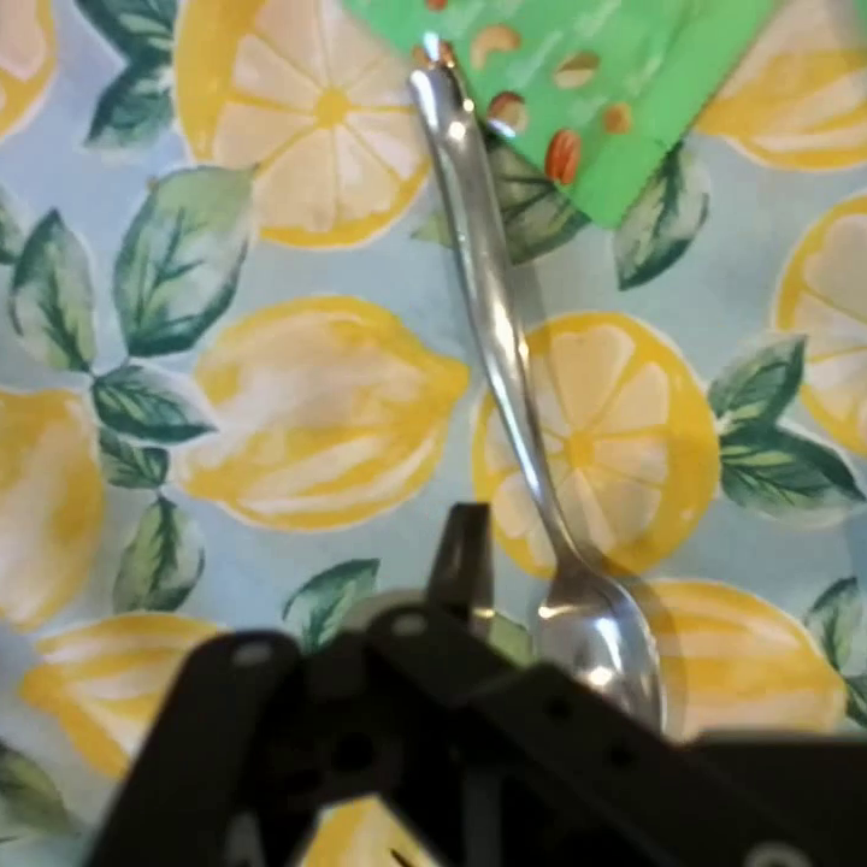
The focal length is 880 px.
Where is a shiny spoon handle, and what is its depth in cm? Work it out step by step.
Location: (443, 100)
Edge pixels: (435, 63), (561, 562)
Size in pixels = sqrt((561 - 435)**2 + (562 - 63)**2) = 515 px
Real size ~ 14.2 cm
Depth = focal length * real size / size in pixels = 880 * 14.2 / 515 = 24.3 cm
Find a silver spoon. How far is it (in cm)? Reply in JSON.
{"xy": [593, 636], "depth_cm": 26.6}
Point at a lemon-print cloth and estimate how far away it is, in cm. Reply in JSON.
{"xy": [148, 431], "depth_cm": 25.5}
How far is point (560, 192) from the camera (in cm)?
24.4
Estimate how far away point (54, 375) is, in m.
0.251
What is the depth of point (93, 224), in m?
0.245
